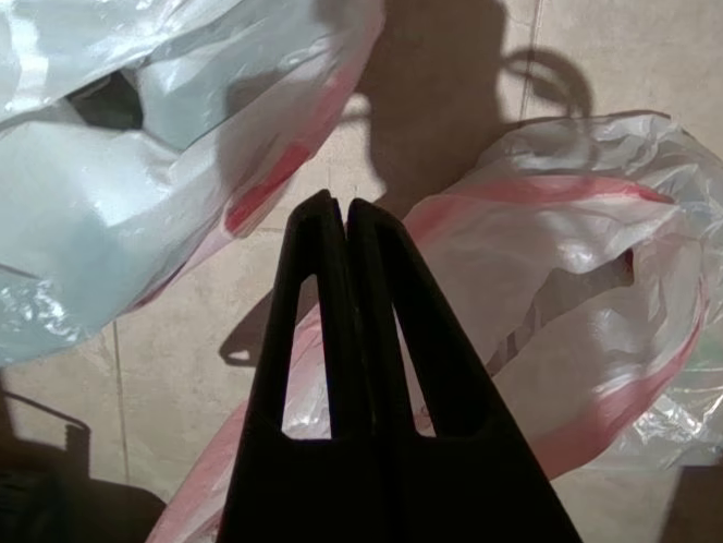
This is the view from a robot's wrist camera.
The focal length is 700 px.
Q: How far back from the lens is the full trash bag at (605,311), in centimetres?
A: 41.5 centimetres
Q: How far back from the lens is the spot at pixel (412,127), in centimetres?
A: 50.0 centimetres
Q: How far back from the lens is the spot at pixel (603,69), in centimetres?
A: 48.5 centimetres
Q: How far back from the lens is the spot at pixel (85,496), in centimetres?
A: 61.9 centimetres
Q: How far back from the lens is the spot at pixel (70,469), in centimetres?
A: 60.8 centimetres
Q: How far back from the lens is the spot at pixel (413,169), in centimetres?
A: 51.2 centimetres
